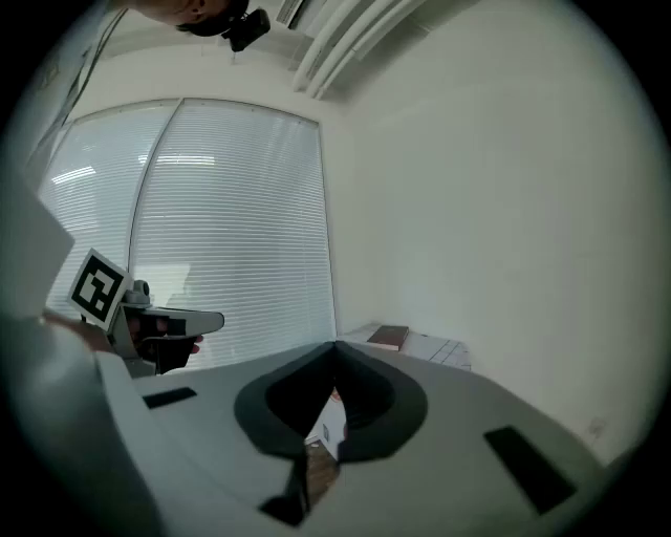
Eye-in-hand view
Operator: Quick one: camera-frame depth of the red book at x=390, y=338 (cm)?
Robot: It's 71.9 cm away.
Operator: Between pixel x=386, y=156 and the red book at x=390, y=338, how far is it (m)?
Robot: About 1.061 m, straight-line.
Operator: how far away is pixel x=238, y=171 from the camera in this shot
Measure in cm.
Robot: 73.0 cm from the camera.
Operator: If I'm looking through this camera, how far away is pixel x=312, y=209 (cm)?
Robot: It's 94.7 cm away.
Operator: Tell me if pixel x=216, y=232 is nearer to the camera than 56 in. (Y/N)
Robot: Y
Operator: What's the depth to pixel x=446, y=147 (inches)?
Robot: It's roughly 21.8 in from the lens.
